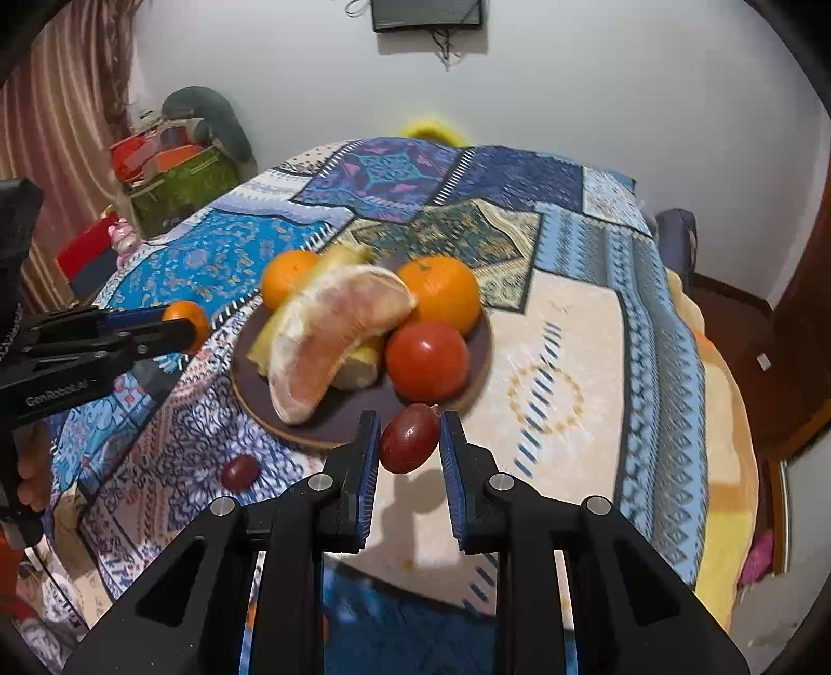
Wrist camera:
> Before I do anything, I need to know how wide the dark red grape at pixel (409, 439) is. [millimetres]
Approx. 19mm
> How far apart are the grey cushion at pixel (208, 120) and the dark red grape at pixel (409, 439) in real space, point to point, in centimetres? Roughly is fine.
Approx. 166cm
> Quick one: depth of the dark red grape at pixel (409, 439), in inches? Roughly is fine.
Approx. 4in
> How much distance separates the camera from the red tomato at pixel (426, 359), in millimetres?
Approx. 173mm
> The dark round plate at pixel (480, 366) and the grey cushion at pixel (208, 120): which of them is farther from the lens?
The grey cushion
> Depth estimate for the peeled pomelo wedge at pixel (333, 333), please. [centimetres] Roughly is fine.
Approx. 18cm
